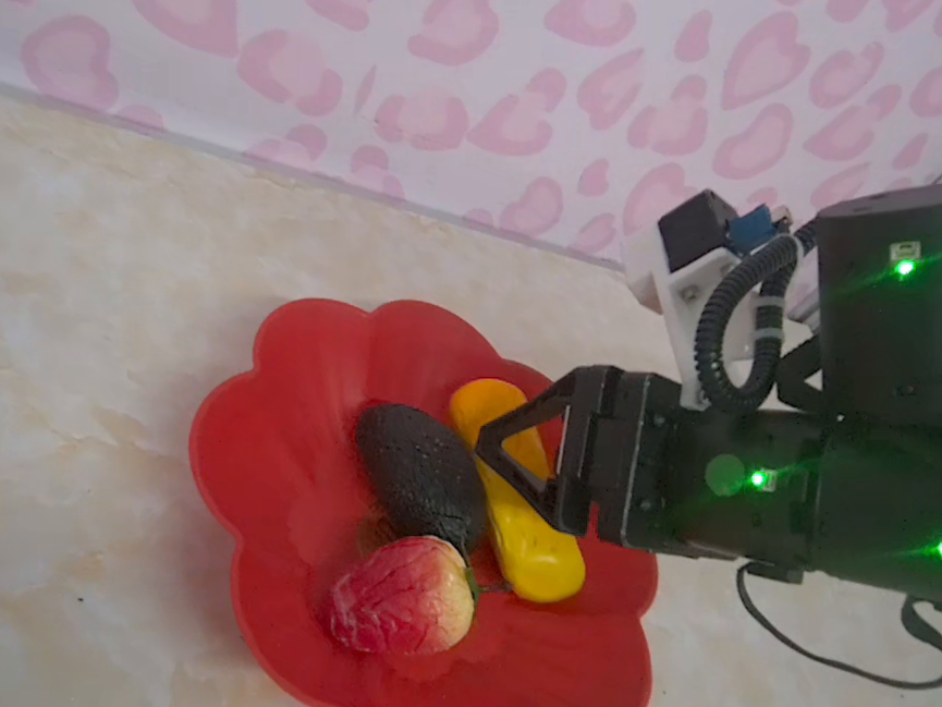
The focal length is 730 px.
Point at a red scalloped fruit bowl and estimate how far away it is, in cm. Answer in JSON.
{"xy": [549, 679], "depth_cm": 36.8}
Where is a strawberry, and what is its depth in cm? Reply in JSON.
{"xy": [404, 597], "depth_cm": 32.9}
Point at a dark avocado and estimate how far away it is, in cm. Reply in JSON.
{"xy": [418, 461], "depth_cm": 37.3}
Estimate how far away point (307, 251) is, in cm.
49.7
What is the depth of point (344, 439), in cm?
41.2
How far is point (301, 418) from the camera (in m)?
0.387
